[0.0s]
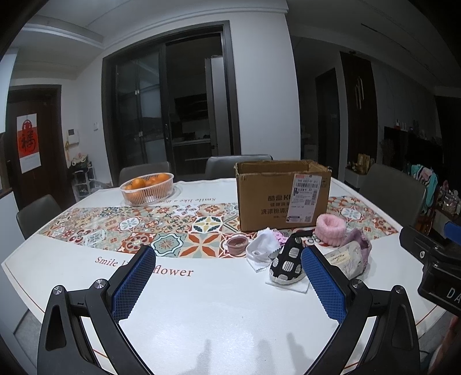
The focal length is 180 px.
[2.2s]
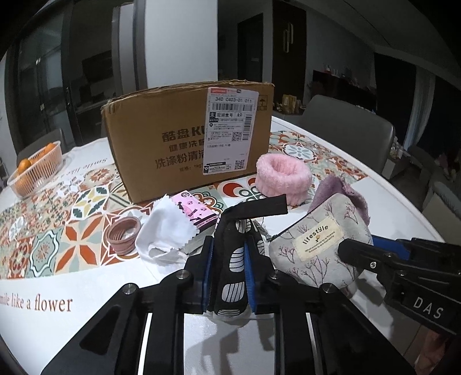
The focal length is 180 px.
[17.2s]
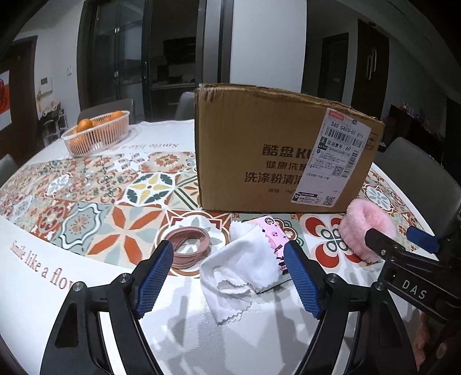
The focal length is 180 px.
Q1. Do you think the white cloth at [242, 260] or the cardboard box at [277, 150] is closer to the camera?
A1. the white cloth

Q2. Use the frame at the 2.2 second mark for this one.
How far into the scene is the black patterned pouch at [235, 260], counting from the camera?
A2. 10.2 cm

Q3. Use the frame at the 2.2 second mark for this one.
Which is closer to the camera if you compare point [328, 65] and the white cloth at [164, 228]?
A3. the white cloth at [164, 228]

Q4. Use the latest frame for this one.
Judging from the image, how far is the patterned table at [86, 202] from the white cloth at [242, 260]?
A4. 27.0 cm

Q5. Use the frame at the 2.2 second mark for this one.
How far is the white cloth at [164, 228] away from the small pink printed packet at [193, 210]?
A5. 4.0 cm

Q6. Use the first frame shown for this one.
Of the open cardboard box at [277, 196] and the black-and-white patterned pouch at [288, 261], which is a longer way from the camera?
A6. the open cardboard box

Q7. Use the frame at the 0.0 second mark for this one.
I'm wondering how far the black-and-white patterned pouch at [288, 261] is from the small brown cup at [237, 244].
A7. 15.5 cm

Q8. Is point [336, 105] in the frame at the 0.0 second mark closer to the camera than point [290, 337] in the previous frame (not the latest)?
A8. no

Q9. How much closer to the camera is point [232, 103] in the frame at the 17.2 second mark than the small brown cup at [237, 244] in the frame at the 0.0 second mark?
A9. 25.2 cm

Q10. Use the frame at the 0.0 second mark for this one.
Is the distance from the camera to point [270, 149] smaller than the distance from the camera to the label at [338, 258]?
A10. no

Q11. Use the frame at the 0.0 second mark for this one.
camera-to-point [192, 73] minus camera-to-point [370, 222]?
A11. 250.1 cm

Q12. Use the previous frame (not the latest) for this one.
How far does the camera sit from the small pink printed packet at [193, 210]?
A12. 19.1 cm

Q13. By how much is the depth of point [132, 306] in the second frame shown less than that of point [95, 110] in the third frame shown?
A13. 53.3 cm

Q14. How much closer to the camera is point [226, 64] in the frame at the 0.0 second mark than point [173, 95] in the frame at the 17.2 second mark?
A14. 149.8 cm

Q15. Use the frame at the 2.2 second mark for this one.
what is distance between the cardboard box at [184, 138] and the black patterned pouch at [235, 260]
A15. 16.5 cm

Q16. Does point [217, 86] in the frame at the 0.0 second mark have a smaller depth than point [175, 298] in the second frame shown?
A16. no

